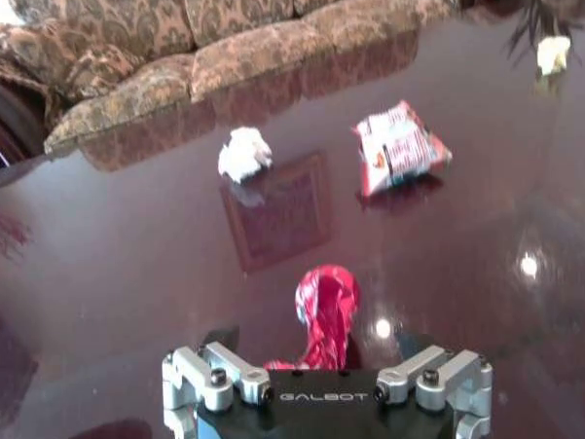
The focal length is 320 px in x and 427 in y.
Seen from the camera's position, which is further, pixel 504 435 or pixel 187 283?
pixel 187 283

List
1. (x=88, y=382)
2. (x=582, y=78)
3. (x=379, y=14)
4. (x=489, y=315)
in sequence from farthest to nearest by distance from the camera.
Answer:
(x=379, y=14)
(x=582, y=78)
(x=88, y=382)
(x=489, y=315)

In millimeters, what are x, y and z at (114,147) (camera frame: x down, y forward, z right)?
(-132, 784, -436)

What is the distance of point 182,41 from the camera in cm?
169.9

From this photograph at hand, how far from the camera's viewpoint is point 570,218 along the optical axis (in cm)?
35.1

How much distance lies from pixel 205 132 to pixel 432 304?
569 mm

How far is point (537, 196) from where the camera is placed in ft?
1.257

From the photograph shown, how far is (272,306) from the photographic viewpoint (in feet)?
1.151

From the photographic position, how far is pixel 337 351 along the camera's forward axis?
251mm

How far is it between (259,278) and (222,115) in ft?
1.564

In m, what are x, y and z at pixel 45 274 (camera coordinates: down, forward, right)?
(0.063, 0.483, -0.376)

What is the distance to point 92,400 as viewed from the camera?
12.48 inches

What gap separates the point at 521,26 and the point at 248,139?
74.3 cm

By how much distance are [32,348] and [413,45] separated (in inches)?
36.32

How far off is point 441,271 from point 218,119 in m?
0.582

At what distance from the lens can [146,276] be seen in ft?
1.410

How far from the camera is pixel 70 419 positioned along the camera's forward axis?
12.10 inches

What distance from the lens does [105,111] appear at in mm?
1223

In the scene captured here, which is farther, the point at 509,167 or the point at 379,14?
the point at 379,14

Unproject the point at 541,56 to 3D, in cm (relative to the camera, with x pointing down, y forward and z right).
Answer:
(-22.6, 58.2, 46.3)

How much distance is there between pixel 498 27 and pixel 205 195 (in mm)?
816

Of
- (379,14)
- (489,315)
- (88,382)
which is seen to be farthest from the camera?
(379,14)

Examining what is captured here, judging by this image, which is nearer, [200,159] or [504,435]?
[504,435]
